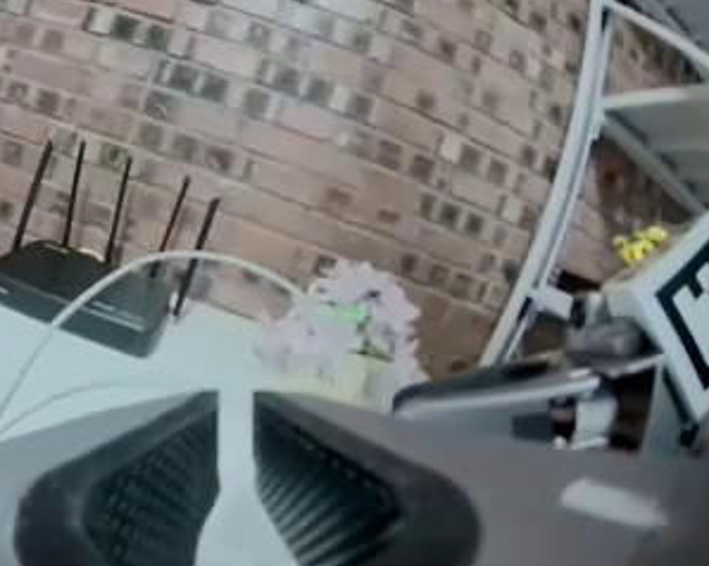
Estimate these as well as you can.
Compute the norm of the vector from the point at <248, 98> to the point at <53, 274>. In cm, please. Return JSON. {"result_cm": 43.6}
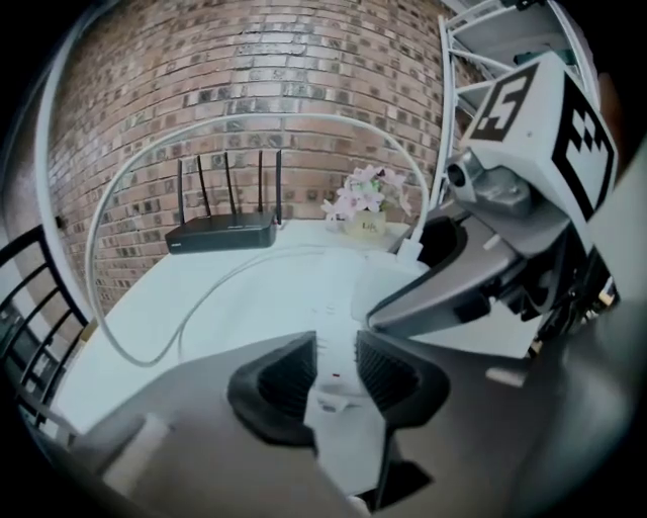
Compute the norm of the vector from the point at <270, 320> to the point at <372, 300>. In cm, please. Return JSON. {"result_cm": 11.3}
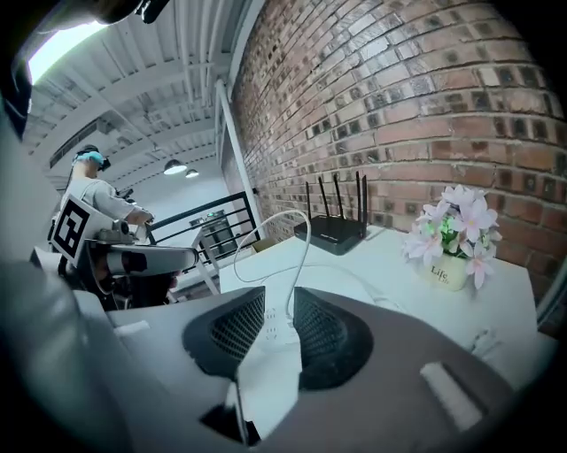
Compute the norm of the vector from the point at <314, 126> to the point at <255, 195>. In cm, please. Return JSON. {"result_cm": 140.5}
